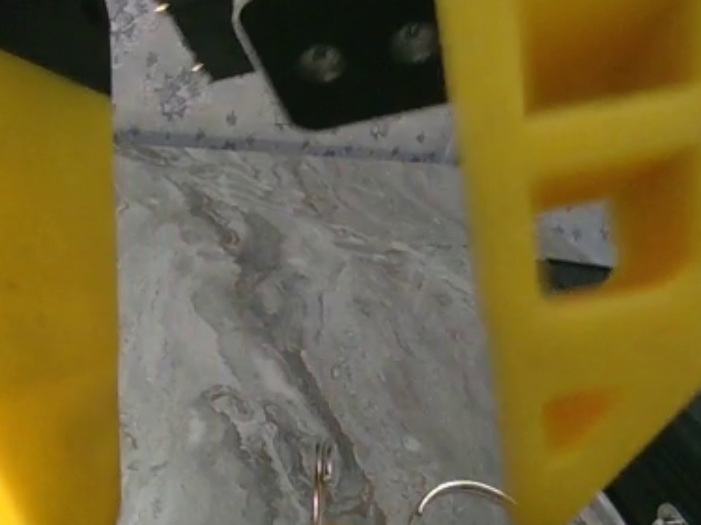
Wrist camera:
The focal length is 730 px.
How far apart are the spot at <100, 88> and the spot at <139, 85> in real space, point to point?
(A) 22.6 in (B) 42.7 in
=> (A) 22.6 in
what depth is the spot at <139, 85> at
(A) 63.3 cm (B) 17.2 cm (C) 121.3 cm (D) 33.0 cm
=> (A) 63.3 cm
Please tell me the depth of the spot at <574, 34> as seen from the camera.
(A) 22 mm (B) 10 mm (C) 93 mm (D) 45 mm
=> (D) 45 mm
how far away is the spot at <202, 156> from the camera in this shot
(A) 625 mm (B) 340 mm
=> (A) 625 mm
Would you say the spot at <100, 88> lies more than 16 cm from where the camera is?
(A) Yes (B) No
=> (B) No
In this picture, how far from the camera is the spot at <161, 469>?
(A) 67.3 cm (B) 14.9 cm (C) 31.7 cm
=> (C) 31.7 cm
